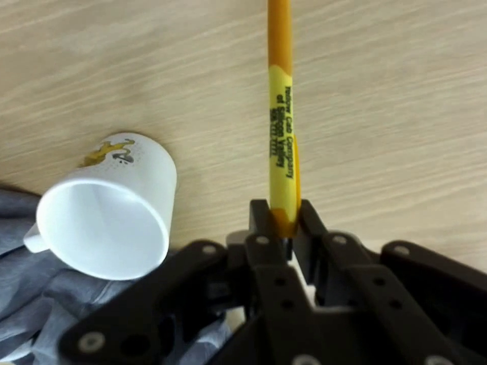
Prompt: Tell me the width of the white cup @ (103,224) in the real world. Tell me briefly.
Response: Probably around 7.8 centimeters.

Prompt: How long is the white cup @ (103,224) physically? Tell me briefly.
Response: Best guess, 11.4 centimeters.

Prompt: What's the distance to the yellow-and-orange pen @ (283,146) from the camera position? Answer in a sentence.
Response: The camera is 15.2 centimeters from the yellow-and-orange pen @ (283,146).

